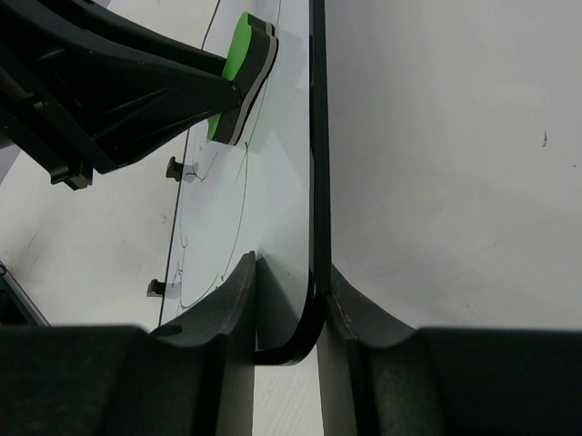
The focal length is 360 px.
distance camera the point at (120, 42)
Its depth is about 181mm.
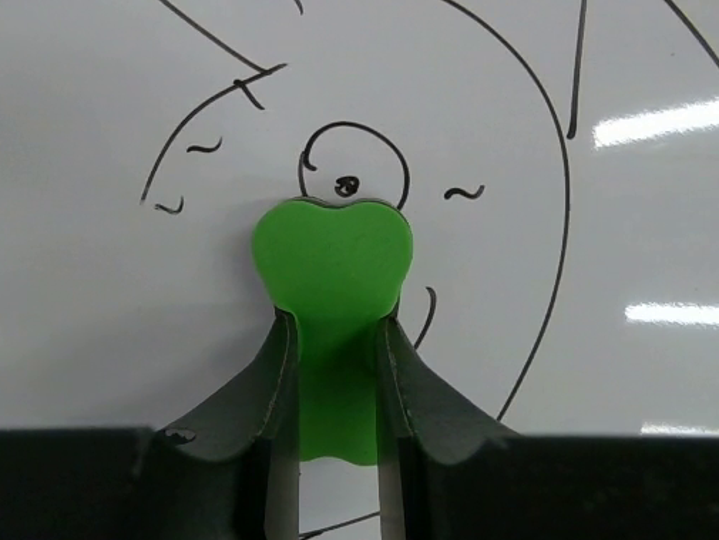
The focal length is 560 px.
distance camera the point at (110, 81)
Its depth is about 147mm.
